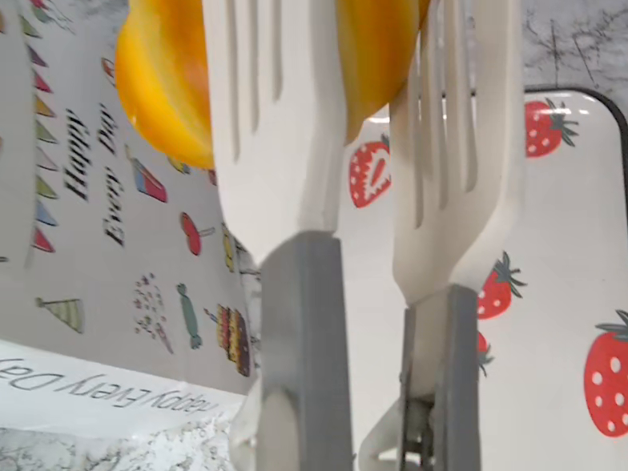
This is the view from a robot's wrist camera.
closer one? the point at (103, 438) / the point at (605, 393)
Answer:
the point at (605, 393)
Report the depth value at the point at (44, 189).
Answer:
27.6 cm
How far does the point at (18, 119) lie from the point of view of this shot?
Answer:
27.3 cm
